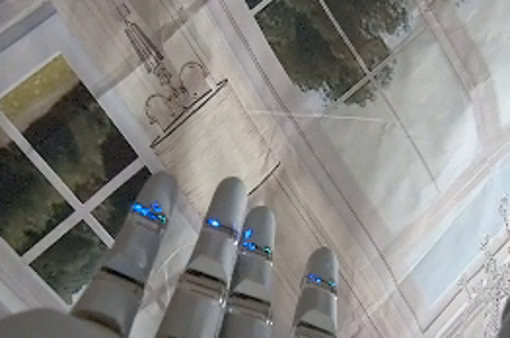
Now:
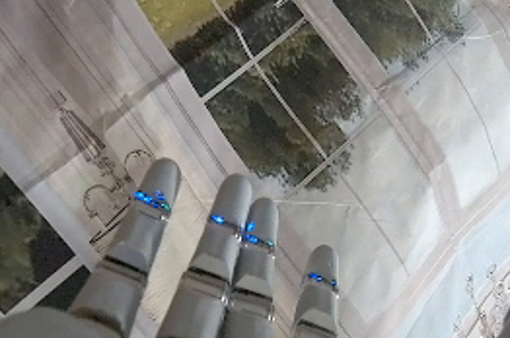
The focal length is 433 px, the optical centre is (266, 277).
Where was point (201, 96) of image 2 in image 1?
[251, 8]
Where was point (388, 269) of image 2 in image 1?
[418, 185]
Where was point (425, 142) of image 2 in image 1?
[470, 58]
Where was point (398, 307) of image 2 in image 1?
[425, 222]
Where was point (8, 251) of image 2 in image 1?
[85, 150]
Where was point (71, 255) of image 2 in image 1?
[134, 157]
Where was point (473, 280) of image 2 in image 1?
[508, 202]
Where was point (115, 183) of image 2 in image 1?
[172, 93]
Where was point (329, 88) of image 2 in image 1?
[377, 0]
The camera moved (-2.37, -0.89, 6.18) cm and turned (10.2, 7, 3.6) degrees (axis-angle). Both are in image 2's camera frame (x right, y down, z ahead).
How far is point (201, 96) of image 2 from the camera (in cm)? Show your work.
In image 1: (251, 8)
Lens distortion: small, but non-square pixels can throw off triangulation
Depth ≈ 45.0 cm
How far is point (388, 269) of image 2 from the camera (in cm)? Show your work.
In image 1: (418, 185)
Lens distortion: small, but non-square pixels can throw off triangulation
Depth ≈ 49.3 cm
